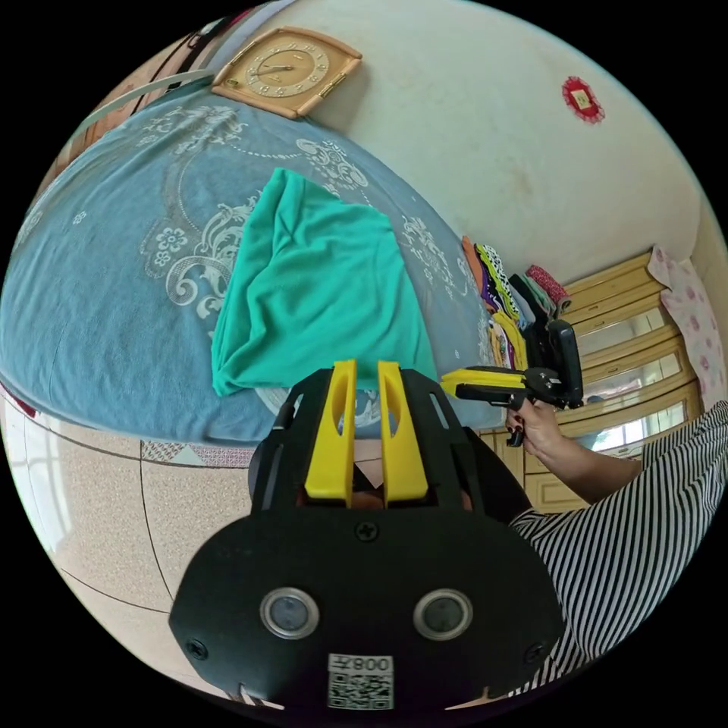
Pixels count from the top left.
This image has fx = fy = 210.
- What's the depth of point (455, 199) in this frame? A rough figure will do. Spell it out.
- One hundred thirty-eight centimetres
- What's the depth of point (440, 230) in this frame? A rough figure will do. Spell it out.
- One hundred thirty-seven centimetres
- What's the depth of point (185, 425) in this frame? A rough figure will do. Spell it out.
- Twenty-five centimetres
- What's the depth of point (516, 338) in this frame? A rough figure will do. Spell it out.
- One hundred thirty-one centimetres
- What's the depth of point (505, 318) in this frame? A rough figure will do. Spell it out.
- One hundred thirty-seven centimetres
- What's the depth of point (484, 291) in this frame? A rough figure will do. Spell it out.
- One hundred fifty-seven centimetres
